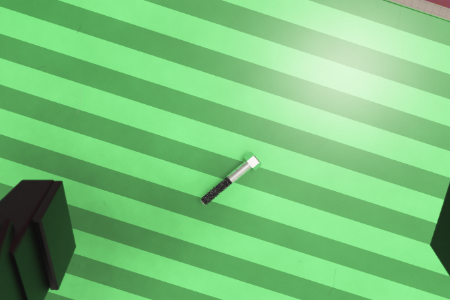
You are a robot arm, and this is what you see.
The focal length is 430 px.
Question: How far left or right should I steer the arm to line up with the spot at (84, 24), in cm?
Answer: Left 11.3 centimeters.

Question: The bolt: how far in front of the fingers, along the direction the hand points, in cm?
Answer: 20.6 centimeters.

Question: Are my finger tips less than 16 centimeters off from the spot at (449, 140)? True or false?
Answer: False.

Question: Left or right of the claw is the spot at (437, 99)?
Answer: Right.

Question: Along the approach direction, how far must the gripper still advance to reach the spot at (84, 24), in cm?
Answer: 26.7 centimeters.

